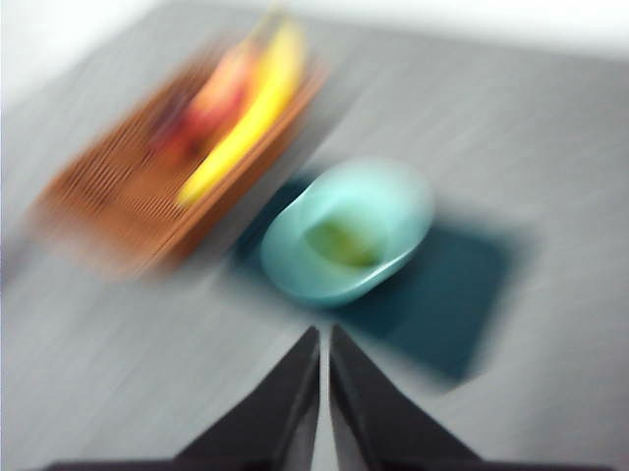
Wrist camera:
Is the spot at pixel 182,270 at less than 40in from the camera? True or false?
true
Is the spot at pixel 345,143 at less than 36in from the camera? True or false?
true
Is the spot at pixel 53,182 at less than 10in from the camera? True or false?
false
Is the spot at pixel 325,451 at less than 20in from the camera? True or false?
true
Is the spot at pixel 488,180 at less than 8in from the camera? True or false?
false
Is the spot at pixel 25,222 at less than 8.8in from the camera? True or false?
false
